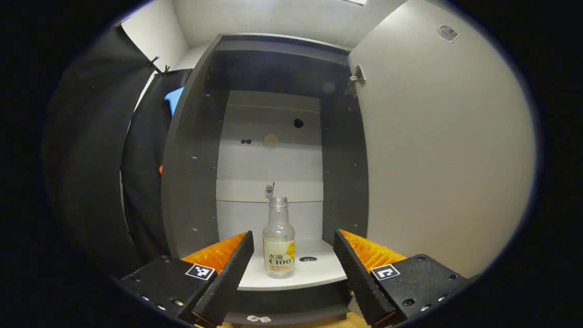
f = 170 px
[INFO] shallower of the spot at [278, 41] and the spot at [313, 145]: The spot at [278, 41].
[INFO] more distant of the spot at [185, 159] / the spot at [342, 193]: The spot at [342, 193].
[INFO] the spot at [273, 267] depth value: 25.5 centimeters.
